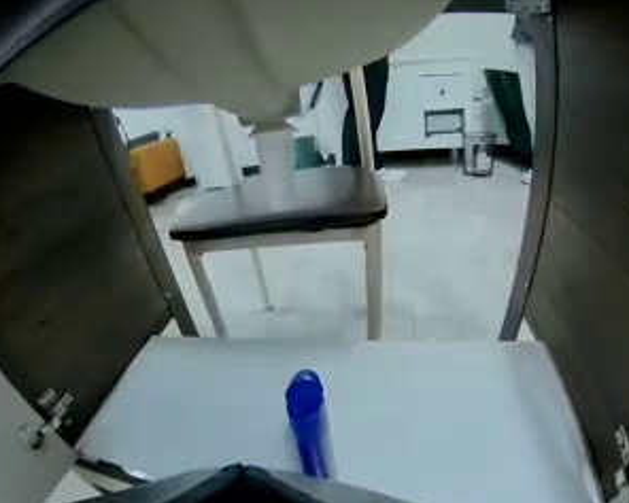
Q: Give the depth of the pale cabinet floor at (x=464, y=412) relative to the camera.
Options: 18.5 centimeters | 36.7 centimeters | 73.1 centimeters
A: 36.7 centimeters
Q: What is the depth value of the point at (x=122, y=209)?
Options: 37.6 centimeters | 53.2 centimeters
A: 53.2 centimeters
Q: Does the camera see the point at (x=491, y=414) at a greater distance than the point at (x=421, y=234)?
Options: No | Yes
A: No
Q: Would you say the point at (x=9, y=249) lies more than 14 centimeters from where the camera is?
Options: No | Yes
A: Yes
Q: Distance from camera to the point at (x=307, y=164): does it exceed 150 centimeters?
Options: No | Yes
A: Yes
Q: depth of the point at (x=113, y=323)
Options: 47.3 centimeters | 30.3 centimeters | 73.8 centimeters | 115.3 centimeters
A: 47.3 centimeters
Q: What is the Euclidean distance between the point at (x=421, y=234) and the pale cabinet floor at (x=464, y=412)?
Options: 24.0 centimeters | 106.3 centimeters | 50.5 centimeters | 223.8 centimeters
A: 106.3 centimeters
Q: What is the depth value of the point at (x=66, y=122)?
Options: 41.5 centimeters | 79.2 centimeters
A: 41.5 centimeters
